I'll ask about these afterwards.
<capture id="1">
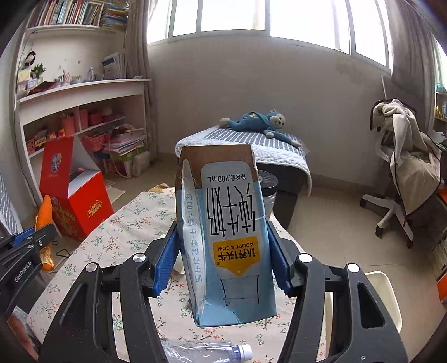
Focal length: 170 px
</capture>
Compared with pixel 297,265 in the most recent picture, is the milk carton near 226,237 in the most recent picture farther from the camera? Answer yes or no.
Yes
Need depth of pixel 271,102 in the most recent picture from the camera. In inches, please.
Roughly 41.1 inches
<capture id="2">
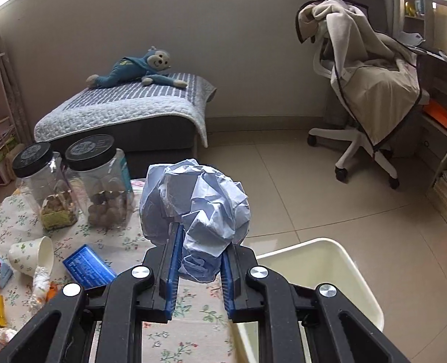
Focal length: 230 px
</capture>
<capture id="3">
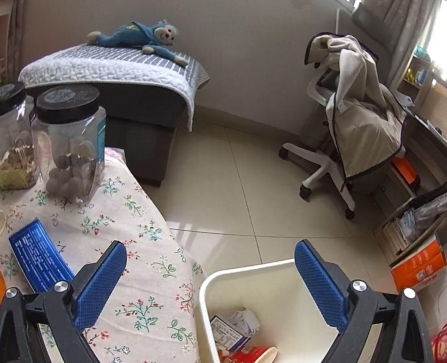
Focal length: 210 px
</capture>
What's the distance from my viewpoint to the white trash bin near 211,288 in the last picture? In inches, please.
Roughly 10.5 inches
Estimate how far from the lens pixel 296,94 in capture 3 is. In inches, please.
Roughly 44.6 inches
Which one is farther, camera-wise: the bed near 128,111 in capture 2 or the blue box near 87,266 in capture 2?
The bed
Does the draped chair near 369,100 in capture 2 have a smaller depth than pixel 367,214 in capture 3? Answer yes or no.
Yes
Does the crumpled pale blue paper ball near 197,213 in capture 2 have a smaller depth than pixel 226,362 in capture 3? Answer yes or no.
Yes
